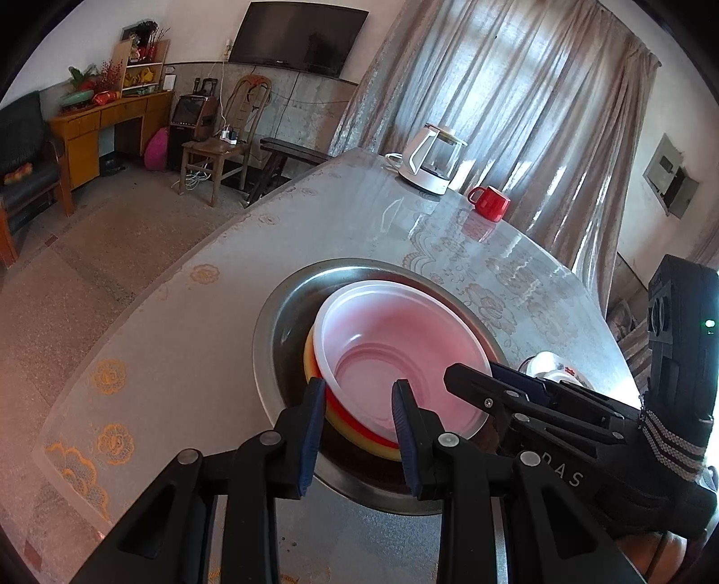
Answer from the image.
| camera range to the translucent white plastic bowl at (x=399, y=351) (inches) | 7.9 |
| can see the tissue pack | N |
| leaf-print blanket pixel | not in frame |
